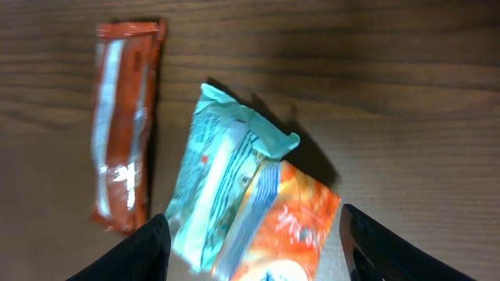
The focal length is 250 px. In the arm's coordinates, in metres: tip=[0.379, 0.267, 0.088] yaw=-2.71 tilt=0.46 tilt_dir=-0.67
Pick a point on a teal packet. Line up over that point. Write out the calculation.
Teal packet: at (215, 195)
Going straight down, the gripper lands at: (266, 201)
Error right in the image ≈ -0.033 m
Error up in the image ≈ -0.001 m
Image right, in the arm's axes = (cos(yaw), sin(yaw)) = (cos(-2.71), sin(-2.71)) = (-0.908, -0.418)
Image up, in the arm's axes = (-sin(yaw), cos(yaw)) = (0.418, -0.908)
Move = error right * image right + error up * image up = -0.033 * (-0.908, -0.418) + (-0.001) * (0.418, -0.908) = (0.030, 0.015) m
Target = tip + move = (0.379, 0.267) + (0.030, 0.015) = (0.409, 0.282) m
Length of the move = sqrt(0.030^2 + 0.015^2) = 0.034 m
Lined up to begin with (within 0.02 m)? 0.034 >= 0.02, so no
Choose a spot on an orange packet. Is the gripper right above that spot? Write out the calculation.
Orange packet: at (290, 222)
Going straight down, the gripper lands at: (266, 201)
Error right in the image ≈ 0.014 m
Error up in the image ≈ -0.011 m
Image right, in the arm's axes = (cos(yaw), sin(yaw)) = (cos(-2.71), sin(-2.71)) = (-0.908, -0.418)
Image up, in the arm's axes = (-sin(yaw), cos(yaw)) = (0.418, -0.908)
Move = error right * image right + error up * image up = 0.014 * (-0.908, -0.418) + (-0.011) * (0.418, -0.908) = (-0.017, 0.004) m
Target = tip + move = (0.379, 0.267) + (-0.017, 0.004) = (0.362, 0.271) m
Length of the move = sqrt((-0.017)^2 + 0.004^2) = 0.017 m
Lined up (within 0.02 m)? 0.017 < 0.02, so yes
